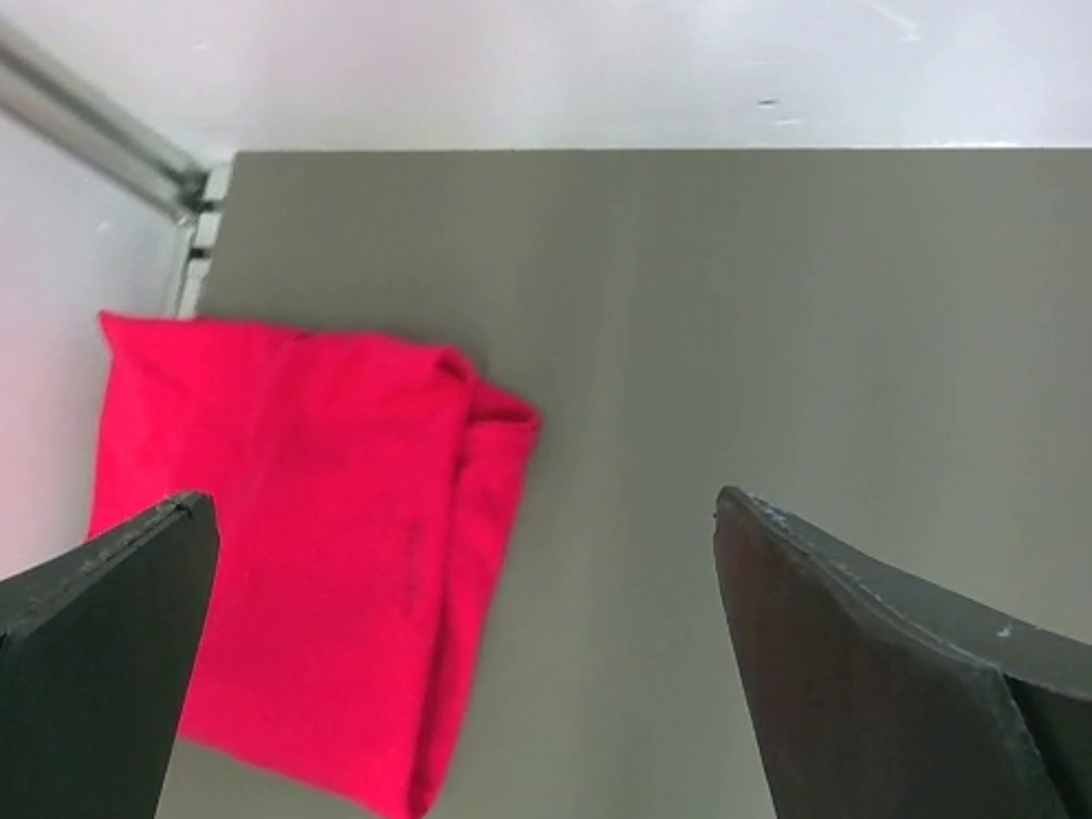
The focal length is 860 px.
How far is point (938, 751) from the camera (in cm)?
7.8
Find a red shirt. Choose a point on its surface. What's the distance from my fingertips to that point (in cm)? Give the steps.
Where the fingertips would meet: pixel (461, 510), depth ≈ 14.9 cm
Red shirt: pixel (324, 531), depth ≈ 39.2 cm
Ahead = object depth - fingertip depth = 39.2 - 14.9 = 24.3 cm
Right of the fingertips ≈ -6.1 cm
Down from the fingertips ≈ 4.1 cm
Straight-line distance = √(ahead² + right² + down²) = √(24.3² + (-6.1)² + 4.1²) = 25.4 cm
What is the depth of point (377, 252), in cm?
44.6
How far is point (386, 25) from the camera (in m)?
0.350
